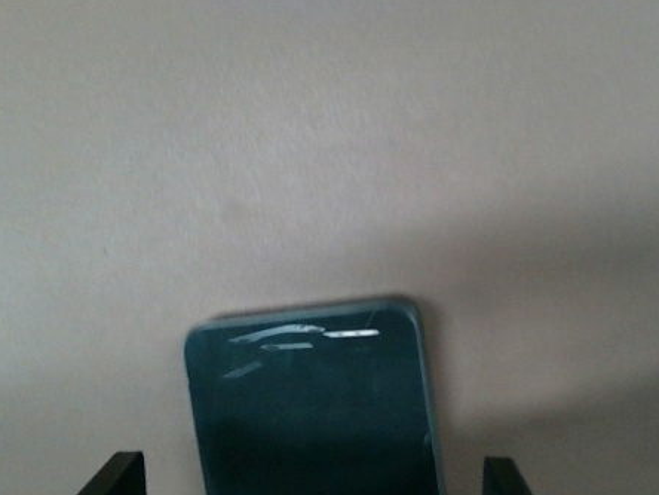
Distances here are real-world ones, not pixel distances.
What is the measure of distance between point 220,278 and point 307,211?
37mm

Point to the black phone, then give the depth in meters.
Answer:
(316, 439), 0.171 meters

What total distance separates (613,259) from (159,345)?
0.483ft

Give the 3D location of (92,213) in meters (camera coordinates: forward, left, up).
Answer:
(0.199, 0.080, 0.012)

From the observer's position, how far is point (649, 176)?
161mm

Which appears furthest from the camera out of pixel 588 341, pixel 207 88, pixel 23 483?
pixel 23 483

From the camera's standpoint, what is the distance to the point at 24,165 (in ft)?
0.67

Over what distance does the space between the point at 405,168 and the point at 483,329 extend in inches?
2.14

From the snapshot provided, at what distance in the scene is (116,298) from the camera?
0.20m

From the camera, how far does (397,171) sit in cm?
17.6

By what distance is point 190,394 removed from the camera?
179 millimetres

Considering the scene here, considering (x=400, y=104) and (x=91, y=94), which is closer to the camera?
(x=400, y=104)

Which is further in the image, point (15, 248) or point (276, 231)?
point (15, 248)

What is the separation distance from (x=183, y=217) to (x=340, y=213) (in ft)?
0.17

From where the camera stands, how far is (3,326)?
20.9cm

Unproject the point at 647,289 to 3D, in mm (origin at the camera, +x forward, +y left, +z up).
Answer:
(162, -93, -12)

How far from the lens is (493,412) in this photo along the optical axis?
174 mm

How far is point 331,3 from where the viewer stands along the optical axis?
0.18m
